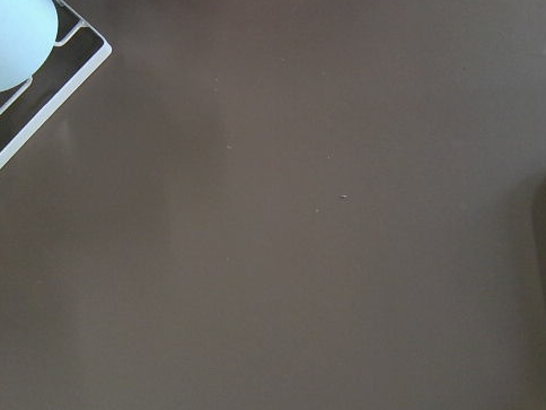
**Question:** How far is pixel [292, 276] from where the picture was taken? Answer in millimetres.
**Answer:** 372 millimetres

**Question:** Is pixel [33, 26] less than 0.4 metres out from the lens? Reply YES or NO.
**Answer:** YES

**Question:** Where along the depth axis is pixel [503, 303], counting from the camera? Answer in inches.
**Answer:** 14.4 inches

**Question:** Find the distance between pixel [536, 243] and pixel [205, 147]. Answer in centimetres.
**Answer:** 24.3 centimetres

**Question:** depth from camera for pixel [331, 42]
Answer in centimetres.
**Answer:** 38.9 centimetres

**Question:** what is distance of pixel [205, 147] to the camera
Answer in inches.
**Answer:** 15.1 inches

